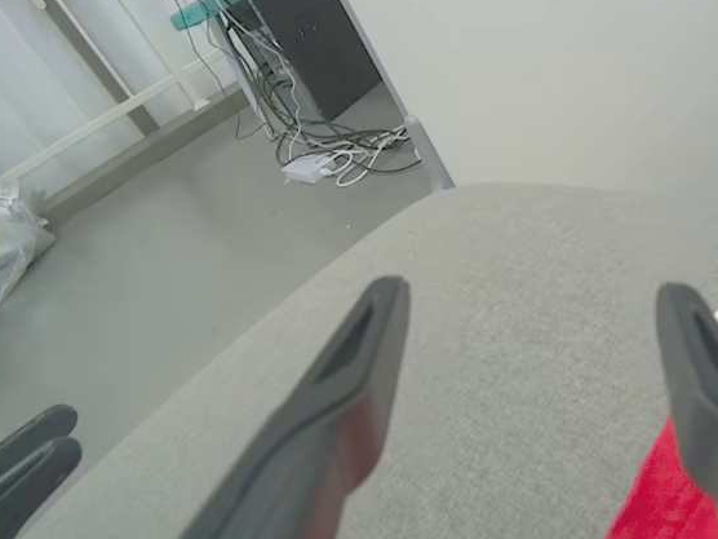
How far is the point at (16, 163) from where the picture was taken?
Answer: About 271.0 centimetres.
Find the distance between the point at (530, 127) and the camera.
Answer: Close to 93.1 centimetres.
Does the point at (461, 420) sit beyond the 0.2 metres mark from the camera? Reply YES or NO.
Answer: YES
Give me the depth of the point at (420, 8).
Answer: Looks like 96.4 centimetres.
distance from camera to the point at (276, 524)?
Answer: Maybe 7.2 centimetres.
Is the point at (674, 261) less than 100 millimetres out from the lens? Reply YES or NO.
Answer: NO
